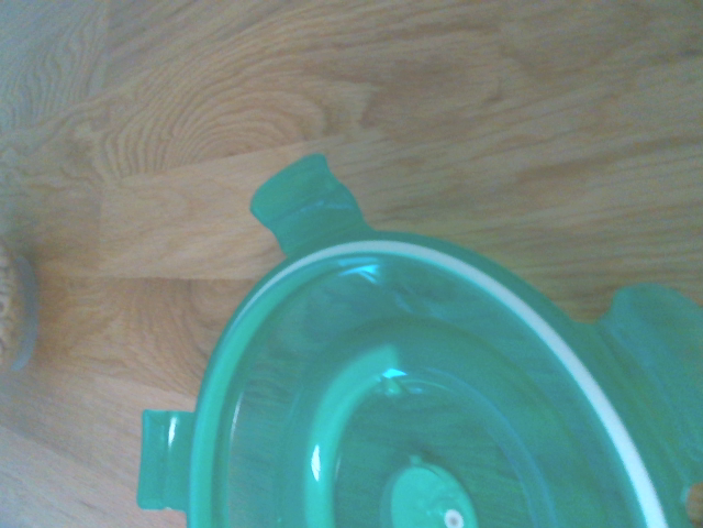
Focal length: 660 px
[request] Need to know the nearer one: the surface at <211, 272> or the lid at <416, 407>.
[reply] the lid at <416, 407>
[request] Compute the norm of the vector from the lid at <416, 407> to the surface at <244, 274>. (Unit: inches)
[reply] 3.8 inches
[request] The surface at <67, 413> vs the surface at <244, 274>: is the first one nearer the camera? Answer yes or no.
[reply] no
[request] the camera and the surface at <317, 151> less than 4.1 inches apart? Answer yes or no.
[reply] no
